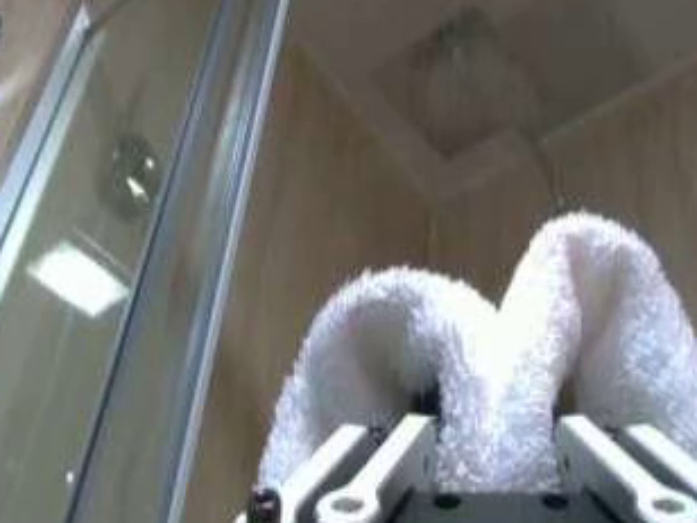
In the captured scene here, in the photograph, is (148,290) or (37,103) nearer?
(148,290)

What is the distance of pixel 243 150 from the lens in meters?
0.669

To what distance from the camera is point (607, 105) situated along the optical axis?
4.769 ft

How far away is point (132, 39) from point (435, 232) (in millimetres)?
815

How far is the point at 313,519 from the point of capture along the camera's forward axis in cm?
14.3

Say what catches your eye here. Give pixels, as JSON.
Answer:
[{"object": "towel", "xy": [496, 347]}]

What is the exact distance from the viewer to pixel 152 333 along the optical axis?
23.59 inches

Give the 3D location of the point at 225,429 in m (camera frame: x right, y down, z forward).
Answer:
(-0.180, 0.187, 1.173)

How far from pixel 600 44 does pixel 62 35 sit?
93.4 cm

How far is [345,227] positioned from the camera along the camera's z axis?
1.477 metres

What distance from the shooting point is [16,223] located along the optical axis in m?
0.960

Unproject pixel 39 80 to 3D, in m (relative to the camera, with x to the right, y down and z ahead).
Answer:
(-0.418, -0.189, 1.059)

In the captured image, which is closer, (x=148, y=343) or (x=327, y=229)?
(x=148, y=343)

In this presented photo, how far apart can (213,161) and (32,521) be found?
441 mm

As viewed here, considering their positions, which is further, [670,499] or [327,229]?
[327,229]

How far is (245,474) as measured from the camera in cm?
117.1

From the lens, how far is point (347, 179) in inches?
59.60

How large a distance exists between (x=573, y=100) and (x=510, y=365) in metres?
1.372
